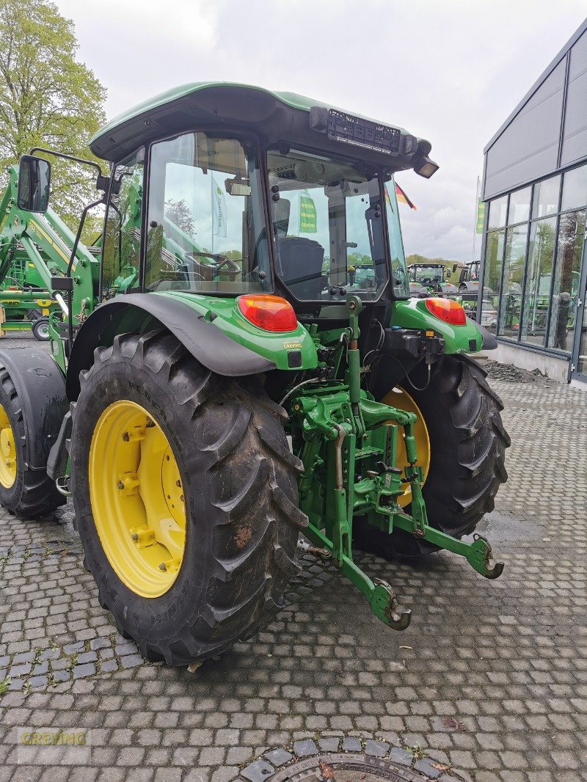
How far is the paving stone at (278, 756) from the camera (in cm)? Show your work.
Endpoints: (268, 761), (290, 751)
Physical span ≈ 8.8 cm
Span in pixels = √((290 − 268)² + (761 − 751)²) = 24 px
Focal length ≈ 580 px
Distance from the camera = focal length × physical span / span in pixels = 580 × 8.8 / 24 = 212.7 cm
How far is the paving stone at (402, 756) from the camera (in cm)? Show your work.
Endpoints: (390, 751), (412, 759)
Physical span ≈ 9.0 cm
Span in pixels = √((412 − 390)² + (759 − 751)²) = 23 px
Distance from the camera = focal length × physical span / span in pixels = 580 × 9.0 / 23 = 227.0 cm
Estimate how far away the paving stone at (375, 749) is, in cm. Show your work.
Endpoints: (364, 744), (389, 748)
Physical span ≈ 9.4 cm
Span in pixels = √((389 − 364)² + (748 − 744)²) = 25 px
Distance from the camera = focal length × physical span / span in pixels = 580 × 9.4 / 25 = 218.1 cm
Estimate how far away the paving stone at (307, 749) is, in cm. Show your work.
Endpoints: (293, 750), (317, 746)
Physical span ≈ 9.0 cm
Span in pixels = √((317 − 293)² + (750 − 746)²) = 24 px
Distance from the camera = focal length × physical span / span in pixels = 580 × 9.0 / 24 = 217.5 cm
